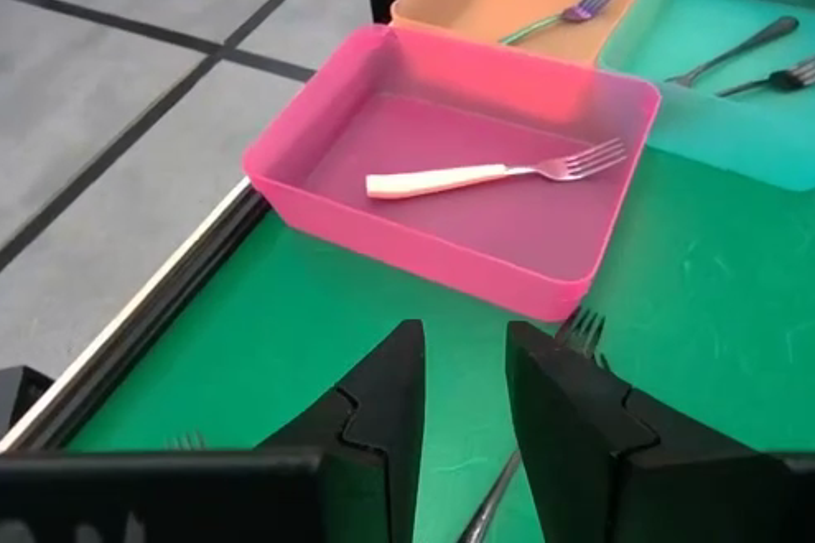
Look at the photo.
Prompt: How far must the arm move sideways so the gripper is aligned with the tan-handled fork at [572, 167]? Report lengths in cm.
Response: 11.3 cm to the right

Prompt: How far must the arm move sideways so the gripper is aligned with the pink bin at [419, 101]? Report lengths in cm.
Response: 0.8 cm to the left

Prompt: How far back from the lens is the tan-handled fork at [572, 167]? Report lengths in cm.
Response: 42.3 cm

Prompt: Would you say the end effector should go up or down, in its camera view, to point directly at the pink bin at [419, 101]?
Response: up

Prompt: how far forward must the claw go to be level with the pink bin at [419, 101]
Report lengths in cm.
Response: 41.0 cm

